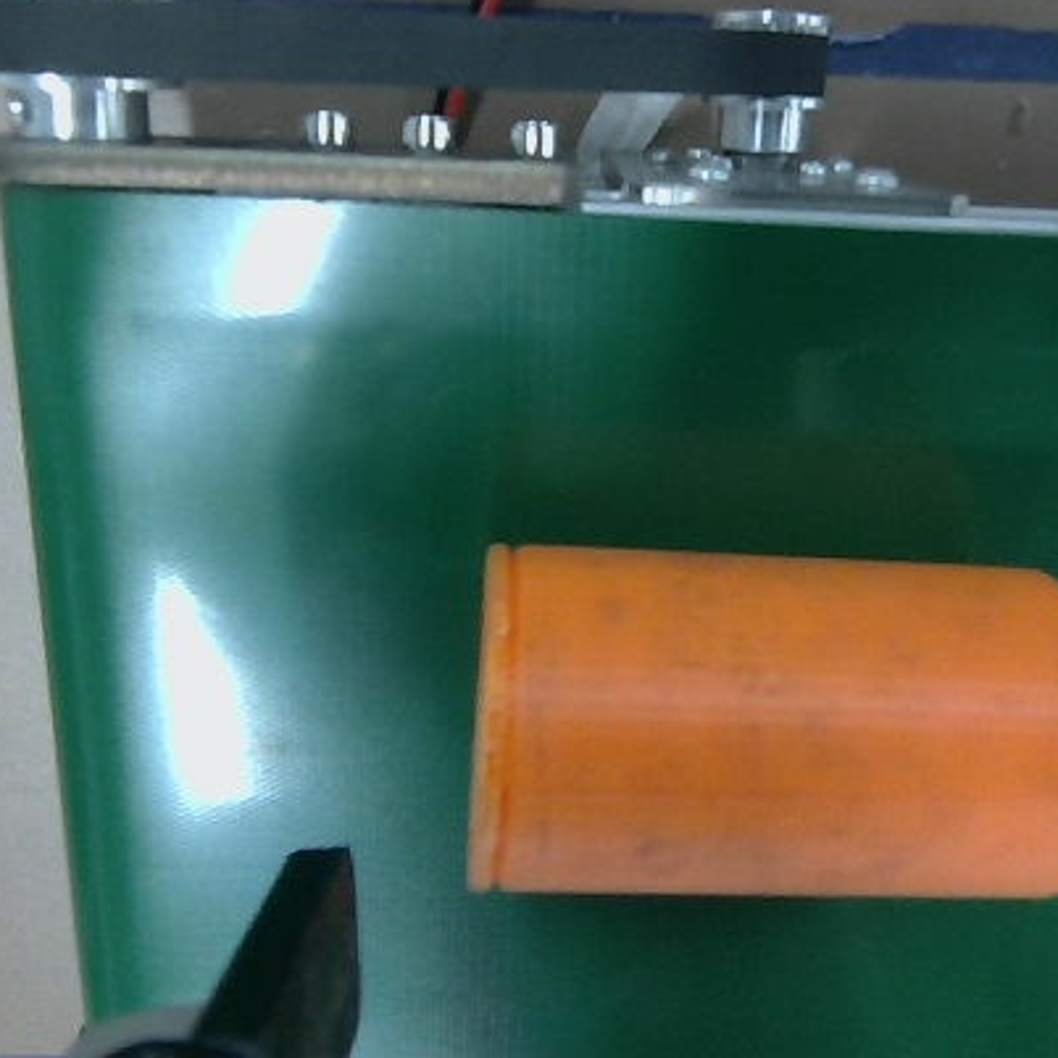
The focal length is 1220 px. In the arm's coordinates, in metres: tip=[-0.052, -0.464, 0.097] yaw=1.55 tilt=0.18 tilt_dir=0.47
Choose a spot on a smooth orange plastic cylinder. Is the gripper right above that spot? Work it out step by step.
Smooth orange plastic cylinder: pixel (706, 722)
Where the gripper would land: (717, 869)
Gap right in the picture ≈ -0.001 m
Gap up in the picture ≈ 0.022 m
Picture right, in the arm's axes = (cos(yaw), sin(yaw)) = (cos(1.55), sin(1.55)) = (0.021, 1.000)
Picture up, in the arm's axes = (-sin(yaw), cos(yaw)) = (-1.000, 0.021)
Move = gap right × picture right + gap up × picture up = -0.001 × (0.021, 1.000) + 0.022 × (-1.000, 0.021) = (-0.022, -0.001) m
New position = tip + move = (-0.052, -0.464) + (-0.022, -0.001) = (-0.074, -0.465) m
Length of the move = √((-0.022)² + (-0.001)²) = 0.022 m
Lined up (within 0.02 m)? 0.022 ≥ 0.02, so no
